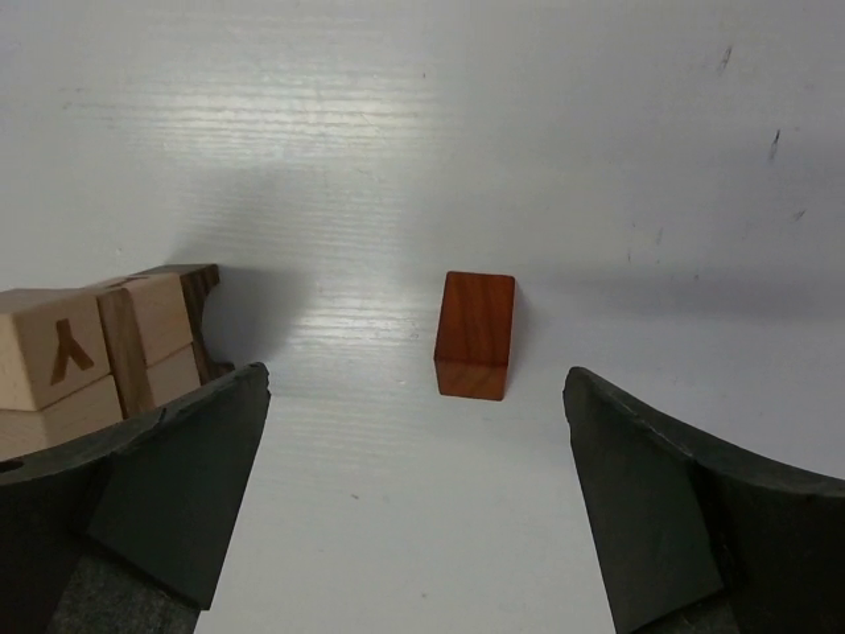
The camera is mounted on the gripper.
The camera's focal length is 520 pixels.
1. Robot, how far forward along the gripper's axis is the reddish-brown block from your fingertips?
A. 36 mm B. 57 mm
B
2. What is the Euclidean distance from the gripper fingertips to the tan cube at <50, 333>?
A. 110 mm B. 212 mm
A
3. Looking at the image, is the reddish-brown block situated on the gripper's left or right?
A. left B. right
B
